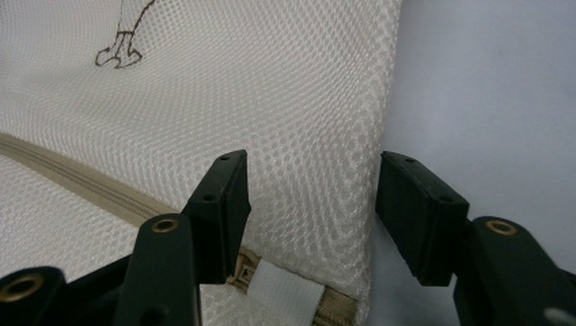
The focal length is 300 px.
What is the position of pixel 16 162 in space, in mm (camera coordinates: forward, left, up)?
(178, 164, 1)

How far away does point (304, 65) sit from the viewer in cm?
15.2

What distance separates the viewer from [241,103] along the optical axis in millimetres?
155

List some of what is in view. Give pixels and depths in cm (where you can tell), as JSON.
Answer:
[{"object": "bare mat", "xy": [489, 87], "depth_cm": 12.6}, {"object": "mesh", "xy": [299, 122]}]

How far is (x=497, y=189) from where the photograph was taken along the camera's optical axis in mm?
106

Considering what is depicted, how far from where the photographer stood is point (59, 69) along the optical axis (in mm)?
222

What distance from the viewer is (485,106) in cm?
12.2

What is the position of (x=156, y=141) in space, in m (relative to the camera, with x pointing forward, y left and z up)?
(0.156, 0.069, 0.012)

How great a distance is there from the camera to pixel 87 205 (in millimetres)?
147

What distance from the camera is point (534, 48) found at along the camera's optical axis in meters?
0.13

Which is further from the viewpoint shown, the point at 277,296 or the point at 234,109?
the point at 234,109

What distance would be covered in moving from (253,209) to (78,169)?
11.8 centimetres

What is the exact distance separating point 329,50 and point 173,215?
0.11 metres

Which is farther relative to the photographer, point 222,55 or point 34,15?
point 34,15

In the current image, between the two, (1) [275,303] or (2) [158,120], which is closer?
(1) [275,303]

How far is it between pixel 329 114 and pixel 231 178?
61 millimetres

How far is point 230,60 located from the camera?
171 millimetres

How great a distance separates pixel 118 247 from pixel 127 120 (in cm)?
8.2
